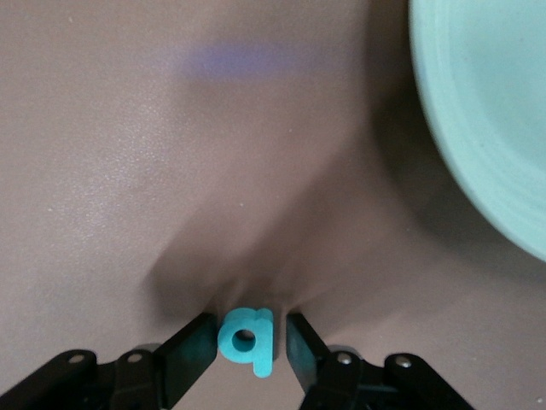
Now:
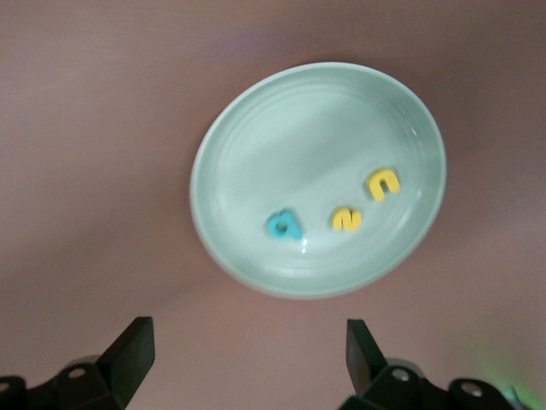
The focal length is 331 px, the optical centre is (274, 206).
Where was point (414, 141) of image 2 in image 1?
out of view
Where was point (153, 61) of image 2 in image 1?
out of view
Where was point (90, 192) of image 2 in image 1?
[177, 185]
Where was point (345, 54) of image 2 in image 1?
out of view
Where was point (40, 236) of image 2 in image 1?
[108, 308]
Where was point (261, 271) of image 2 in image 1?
out of view
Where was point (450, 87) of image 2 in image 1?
out of view
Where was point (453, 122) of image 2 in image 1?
out of view
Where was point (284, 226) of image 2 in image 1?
out of view
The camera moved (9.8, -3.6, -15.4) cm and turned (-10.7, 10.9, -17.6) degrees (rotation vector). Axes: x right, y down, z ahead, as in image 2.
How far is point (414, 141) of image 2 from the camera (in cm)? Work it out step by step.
Same point in image 1: out of view, so can't triangulate
Depth by eye ~ 25.3 cm
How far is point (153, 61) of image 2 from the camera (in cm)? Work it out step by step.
Same point in image 1: out of view, so can't triangulate
Depth by eye ~ 23.0 cm
